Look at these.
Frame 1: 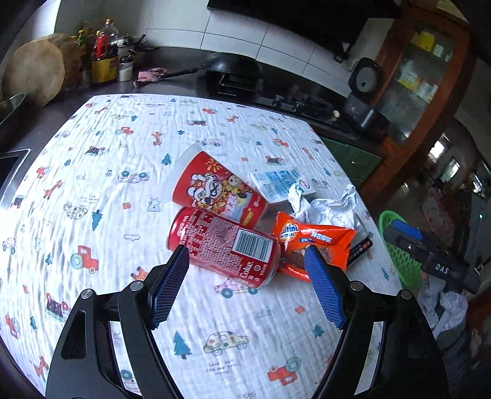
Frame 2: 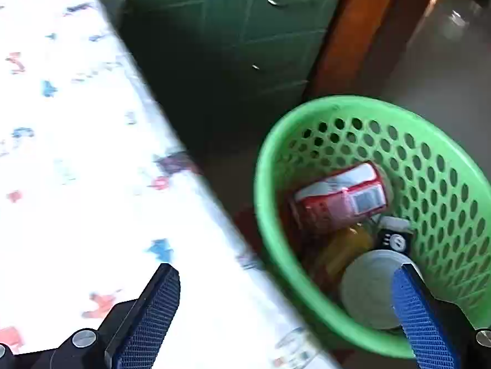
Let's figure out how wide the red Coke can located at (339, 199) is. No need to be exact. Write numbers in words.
Six centimetres
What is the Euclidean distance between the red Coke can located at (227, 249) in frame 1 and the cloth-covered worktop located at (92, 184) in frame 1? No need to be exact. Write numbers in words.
Twenty-four centimetres
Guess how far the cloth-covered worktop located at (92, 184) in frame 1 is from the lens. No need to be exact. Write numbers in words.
Twenty-three centimetres
